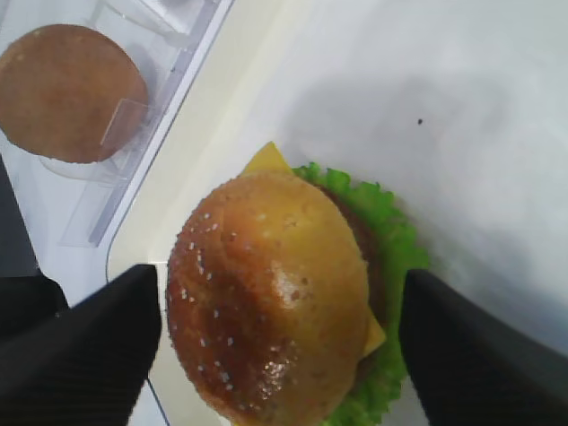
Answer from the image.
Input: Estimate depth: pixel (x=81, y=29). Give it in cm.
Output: about 27.9 centimetres
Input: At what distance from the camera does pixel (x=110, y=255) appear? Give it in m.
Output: about 0.306 metres
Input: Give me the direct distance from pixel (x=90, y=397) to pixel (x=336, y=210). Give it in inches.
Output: about 3.6 inches
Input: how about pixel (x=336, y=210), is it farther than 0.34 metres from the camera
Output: no
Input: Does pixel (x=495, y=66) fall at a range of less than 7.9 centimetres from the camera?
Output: no
